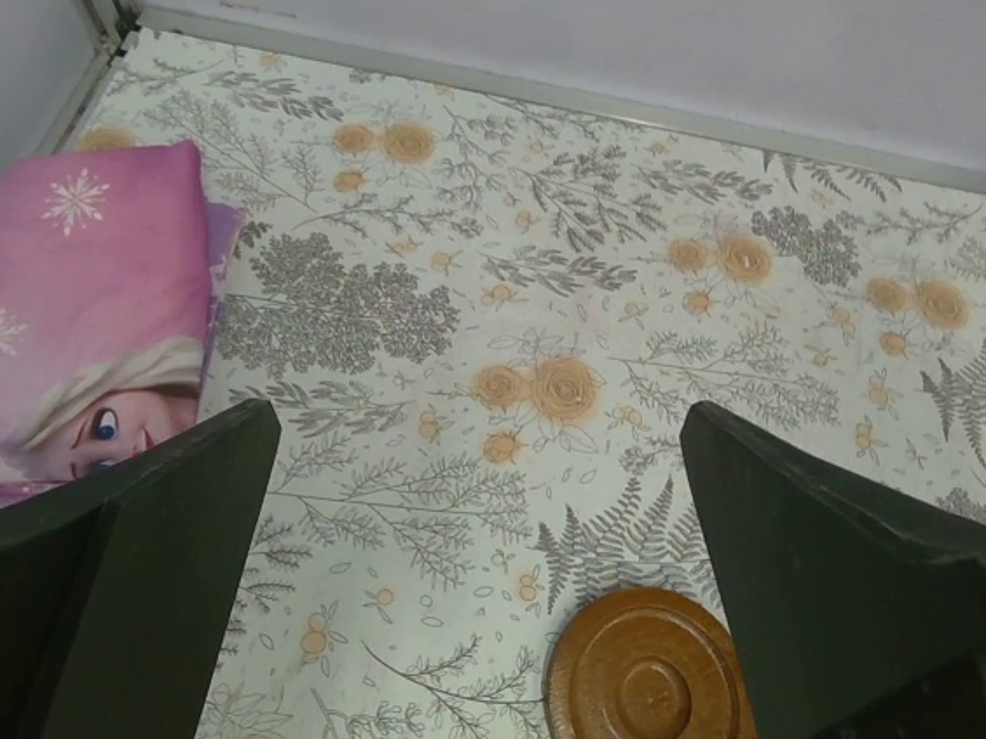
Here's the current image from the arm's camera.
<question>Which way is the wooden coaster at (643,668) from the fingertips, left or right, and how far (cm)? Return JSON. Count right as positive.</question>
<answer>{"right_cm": 8.2}</answer>
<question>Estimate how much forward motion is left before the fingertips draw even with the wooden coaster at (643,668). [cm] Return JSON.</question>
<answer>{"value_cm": 0.9}</answer>
